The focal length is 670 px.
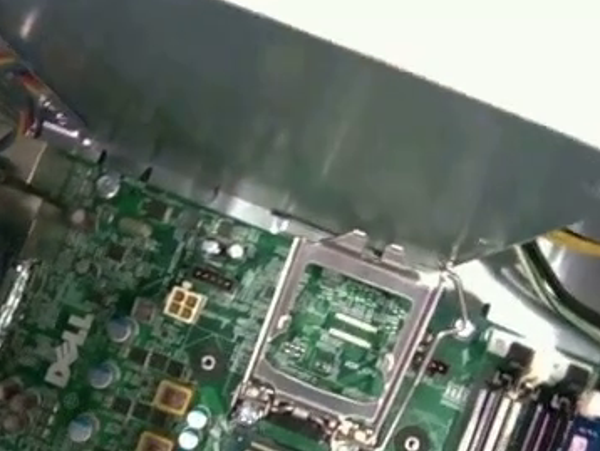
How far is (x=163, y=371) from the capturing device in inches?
8.80

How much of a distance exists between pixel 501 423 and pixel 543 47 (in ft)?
0.525

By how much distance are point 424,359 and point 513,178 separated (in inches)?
4.79

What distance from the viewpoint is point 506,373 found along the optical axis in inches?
8.38

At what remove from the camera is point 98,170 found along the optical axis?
0.235 metres

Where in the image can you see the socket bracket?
(346, 324)

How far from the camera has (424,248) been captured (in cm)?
20.3

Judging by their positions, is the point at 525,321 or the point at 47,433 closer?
the point at 47,433

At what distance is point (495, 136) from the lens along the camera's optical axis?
0.340 feet

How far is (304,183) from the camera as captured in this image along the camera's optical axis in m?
0.182

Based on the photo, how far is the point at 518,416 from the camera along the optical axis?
0.222 metres

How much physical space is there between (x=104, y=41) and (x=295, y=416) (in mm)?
139

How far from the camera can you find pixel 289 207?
0.224m

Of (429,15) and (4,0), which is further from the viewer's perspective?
(4,0)

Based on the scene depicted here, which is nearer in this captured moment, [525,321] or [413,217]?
[413,217]

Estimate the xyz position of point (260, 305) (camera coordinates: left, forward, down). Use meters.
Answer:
(0.014, 0.229, 0.028)

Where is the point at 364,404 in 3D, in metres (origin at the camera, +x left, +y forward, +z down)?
(-0.022, 0.224, 0.062)

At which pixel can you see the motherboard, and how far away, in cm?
[62,440], 21.9 cm
